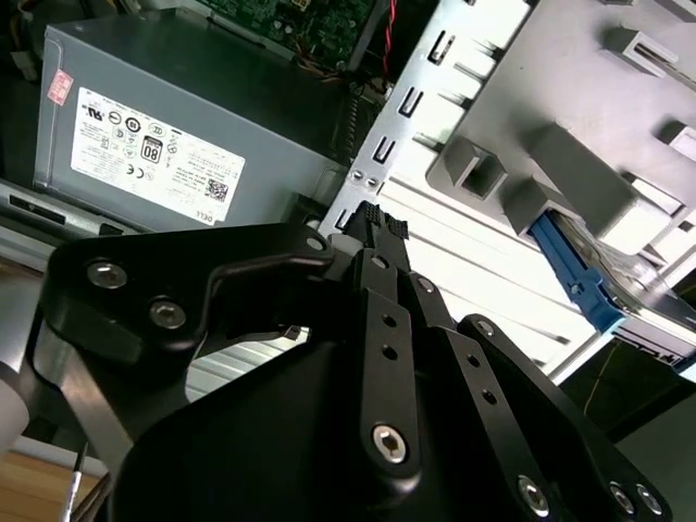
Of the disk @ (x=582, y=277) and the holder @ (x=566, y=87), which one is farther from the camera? The holder.
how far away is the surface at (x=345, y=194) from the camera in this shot Approx. 19.2cm.
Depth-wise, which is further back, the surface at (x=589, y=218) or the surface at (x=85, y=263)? The surface at (x=589, y=218).
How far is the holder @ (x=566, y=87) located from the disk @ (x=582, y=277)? Approx. 14.8cm.
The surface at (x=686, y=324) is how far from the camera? Approx. 26.4cm.
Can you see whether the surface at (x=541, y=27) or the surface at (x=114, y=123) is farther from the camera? The surface at (x=541, y=27).
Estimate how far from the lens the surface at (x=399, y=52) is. Approx. 17.2cm.
